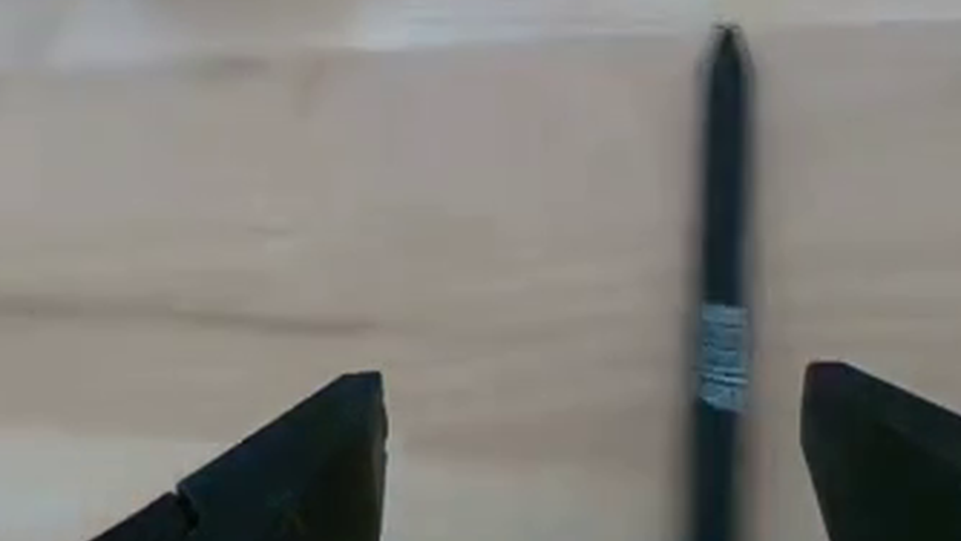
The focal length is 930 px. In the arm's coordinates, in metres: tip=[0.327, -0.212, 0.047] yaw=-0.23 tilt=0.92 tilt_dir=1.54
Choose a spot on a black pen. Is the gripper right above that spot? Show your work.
Black pen: at (717, 355)
Where the gripper would land: (646, 509)
Offset right in the picture ≈ 0.015 m
Offset up in the picture ≈ 0.025 m
Picture right, in the arm's axes = (cos(yaw), sin(yaw)) = (cos(-0.23), sin(-0.23)) = (0.974, -0.228)
Picture up, in the arm's axes = (-sin(yaw), cos(yaw)) = (0.228, 0.974)
Move = offset right * picture right + offset up * picture up = 0.015 * (0.974, -0.228) + 0.025 * (0.228, 0.974) = (0.020, 0.021) m
Goal = tip + move = (0.327, -0.212) + (0.020, 0.021) = (0.347, -0.191) m
Length of the move = sqrt(0.020^2 + 0.021^2) = 0.029 m
Lined up (within 0.02 m)? 0.029 >= 0.02, so no
